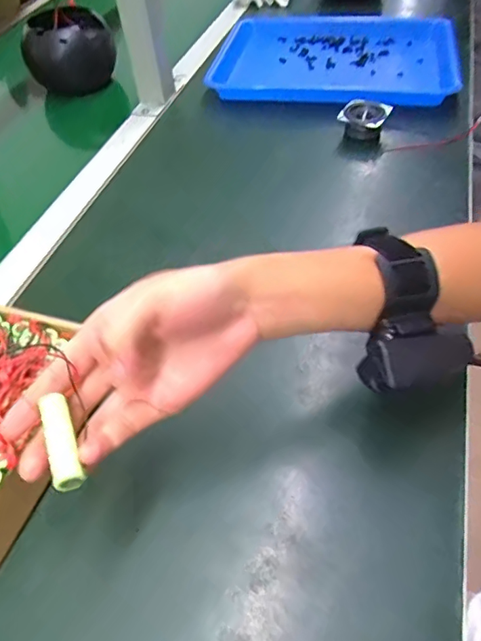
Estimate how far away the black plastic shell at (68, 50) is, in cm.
71.9
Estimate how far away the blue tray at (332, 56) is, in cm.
70.5
